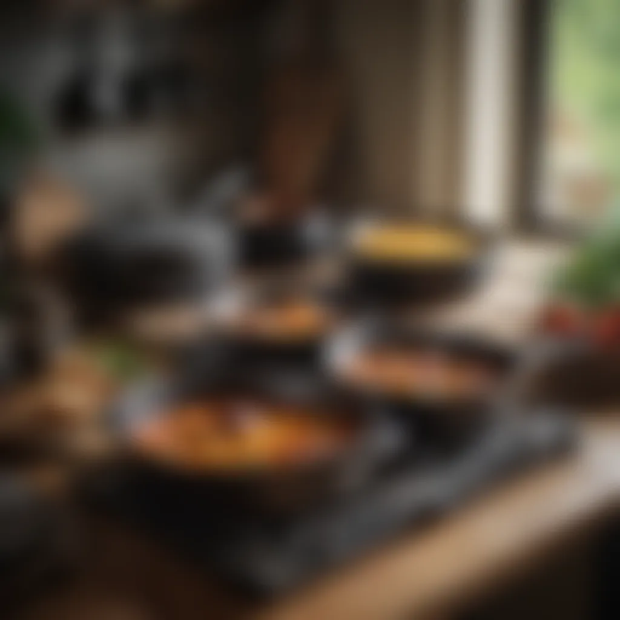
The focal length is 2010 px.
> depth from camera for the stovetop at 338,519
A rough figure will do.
202 centimetres
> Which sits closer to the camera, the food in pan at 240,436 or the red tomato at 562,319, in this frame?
The food in pan
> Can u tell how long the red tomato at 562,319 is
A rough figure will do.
6 centimetres
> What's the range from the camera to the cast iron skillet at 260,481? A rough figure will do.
198 centimetres
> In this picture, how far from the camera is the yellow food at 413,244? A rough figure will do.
298 centimetres
